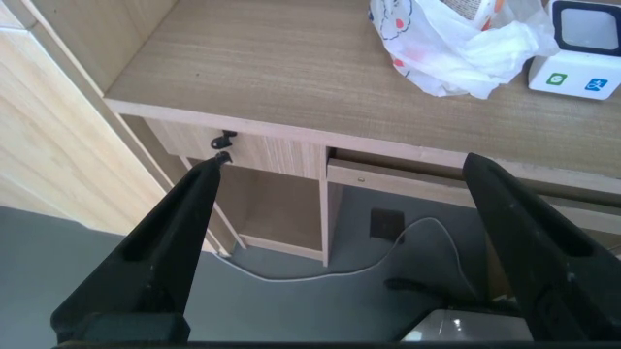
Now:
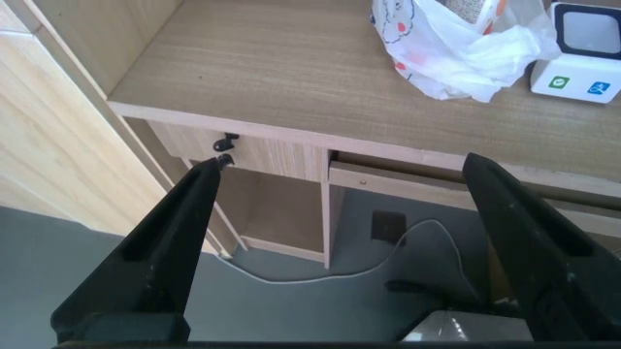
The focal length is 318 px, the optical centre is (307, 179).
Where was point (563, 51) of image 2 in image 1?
[560, 48]
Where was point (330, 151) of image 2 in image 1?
[328, 148]
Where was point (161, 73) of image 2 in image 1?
[158, 70]
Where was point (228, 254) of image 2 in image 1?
[226, 252]
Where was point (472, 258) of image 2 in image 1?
[470, 256]
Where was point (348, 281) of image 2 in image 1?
[347, 279]
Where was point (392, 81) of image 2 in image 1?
[390, 78]
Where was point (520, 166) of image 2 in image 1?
[518, 162]
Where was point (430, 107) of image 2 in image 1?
[428, 104]
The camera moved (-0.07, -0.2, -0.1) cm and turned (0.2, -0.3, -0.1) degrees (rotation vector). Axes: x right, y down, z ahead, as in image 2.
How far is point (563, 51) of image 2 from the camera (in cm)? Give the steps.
In image 1: (560, 48)
Lens distortion: small
Corrected for the turn = (560, 48) rotated by (-0.2, 0.3, 0.1) degrees = (563, 49)
Shift in y = 49 - 51 = -2 px, too small to triangulate
Depth by eye ≈ 37.3 cm
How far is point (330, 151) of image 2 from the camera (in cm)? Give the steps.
In image 1: (328, 148)
Lens distortion: small
Corrected for the turn = (328, 148) rotated by (-0.2, 0.3, 0.1) degrees = (330, 149)
Shift in y = 149 - 151 = -2 px, too small to triangulate
Depth by eye ≈ 44.9 cm
